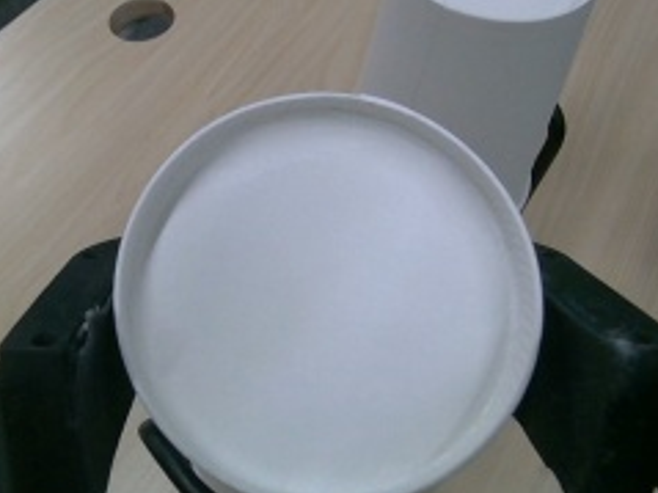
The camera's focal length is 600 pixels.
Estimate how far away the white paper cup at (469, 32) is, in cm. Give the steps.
Real size: about 5.3 cm
Endpoints: (385, 3), (569, 68)
Size in pixels = sqrt((569 - 385)^2 + (68 - 3)^2) = 195 px
Depth = focal length * real size / size in pixels = 600 * 5.3 / 195 = 16.3 cm
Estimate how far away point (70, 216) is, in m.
0.357
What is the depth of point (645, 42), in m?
0.411
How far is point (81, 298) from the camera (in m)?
0.080
